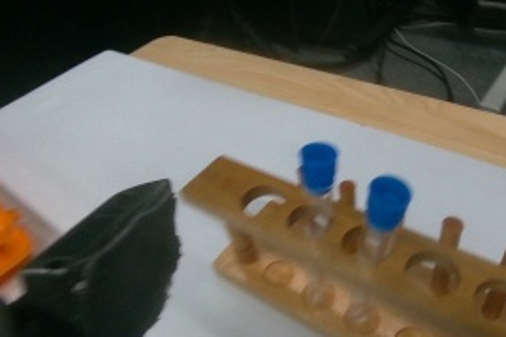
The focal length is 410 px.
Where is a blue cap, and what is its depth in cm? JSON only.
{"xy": [388, 191], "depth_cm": 15.3}
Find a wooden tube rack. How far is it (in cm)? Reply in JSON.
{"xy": [467, 334], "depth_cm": 15.8}
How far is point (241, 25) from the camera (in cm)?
153.3
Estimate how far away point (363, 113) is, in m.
0.433
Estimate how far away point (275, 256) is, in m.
0.271
